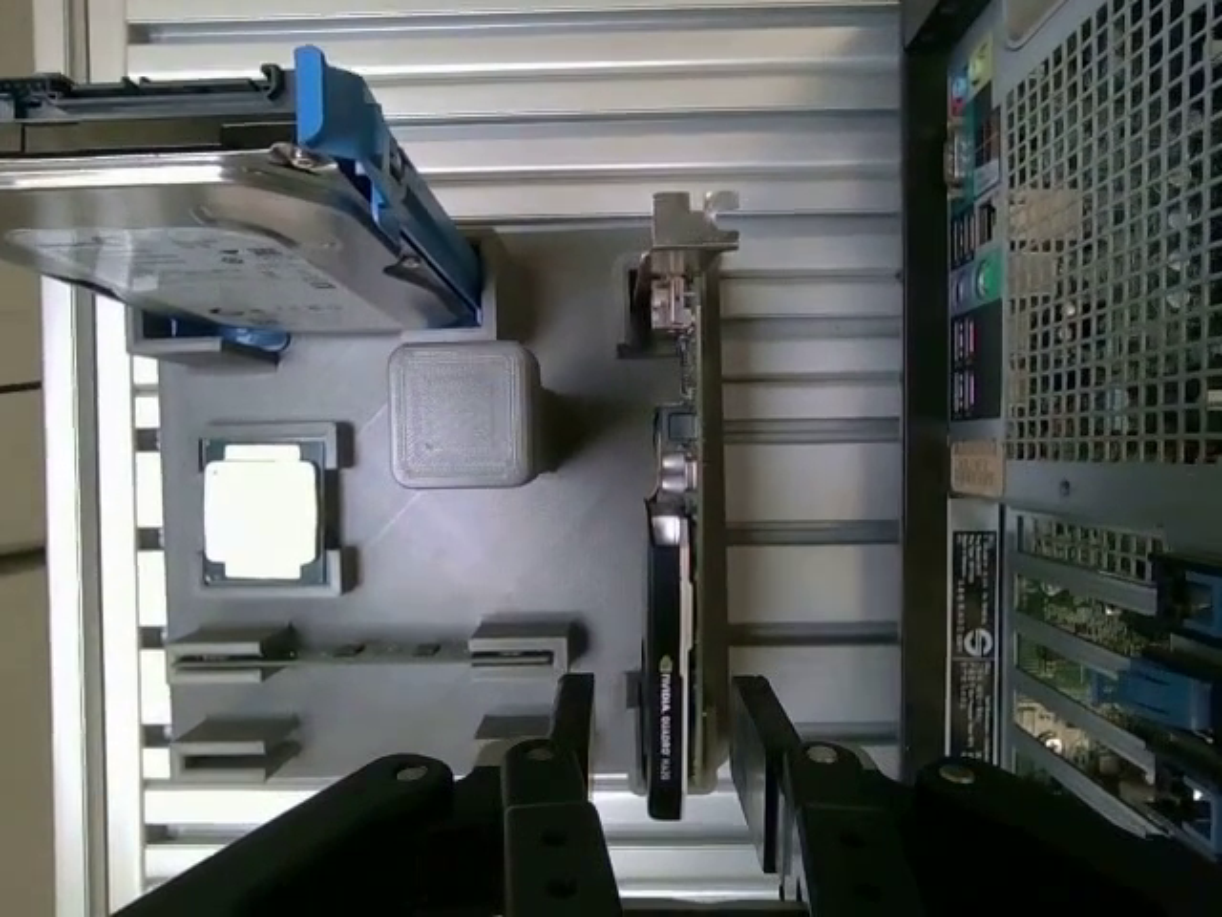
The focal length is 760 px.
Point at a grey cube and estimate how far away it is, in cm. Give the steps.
Pixel: (466, 411)
Edges: (390, 415), (539, 415)
Size in the image = 539 - 390 = 149 px
True size ≈ 2.9 cm
Depth = focal length * true size / size in the image = 760 * 2.9 / 149 = 14.8 cm
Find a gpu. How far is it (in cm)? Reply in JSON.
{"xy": [680, 516], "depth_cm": 21.5}
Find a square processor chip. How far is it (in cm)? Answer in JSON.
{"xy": [264, 520], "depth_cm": 27.4}
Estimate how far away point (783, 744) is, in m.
0.122
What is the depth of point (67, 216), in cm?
15.6
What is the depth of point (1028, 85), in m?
0.212
